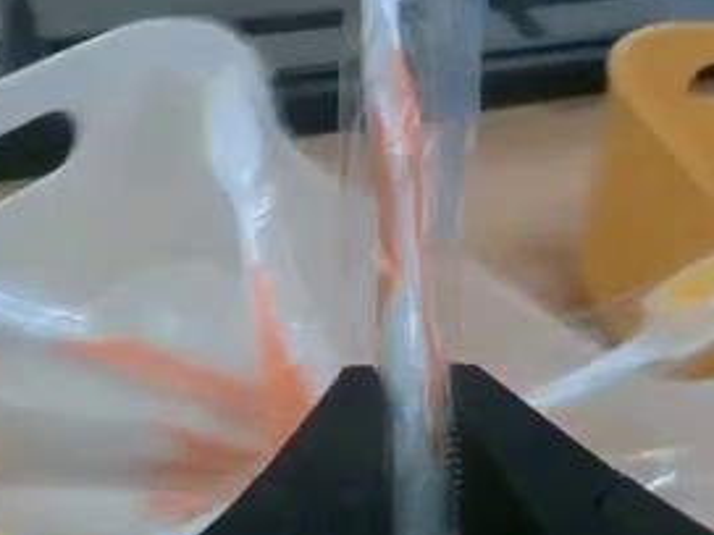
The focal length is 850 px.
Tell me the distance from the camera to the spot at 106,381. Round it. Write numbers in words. nineteen centimetres
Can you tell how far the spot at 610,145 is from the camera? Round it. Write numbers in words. twenty-four centimetres
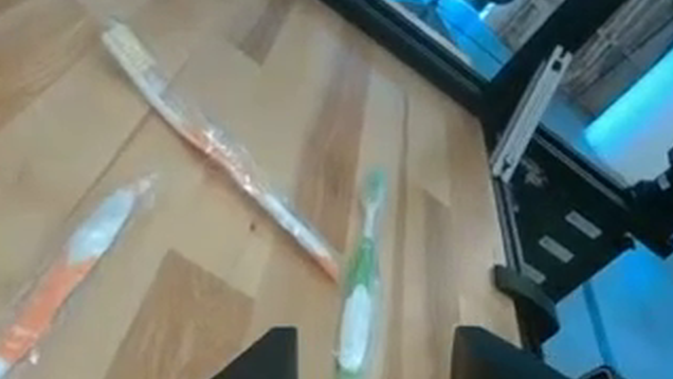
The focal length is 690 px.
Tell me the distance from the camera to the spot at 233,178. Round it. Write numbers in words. thirty-eight centimetres
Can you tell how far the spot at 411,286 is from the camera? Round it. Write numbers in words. forty-one centimetres
